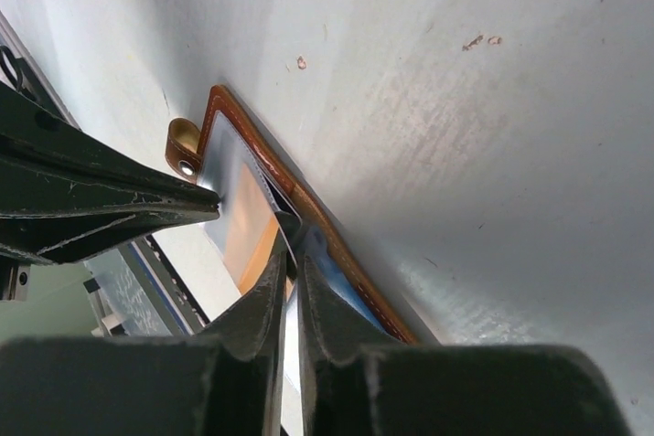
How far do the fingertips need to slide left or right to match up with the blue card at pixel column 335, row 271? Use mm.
Right 16 millimetres.
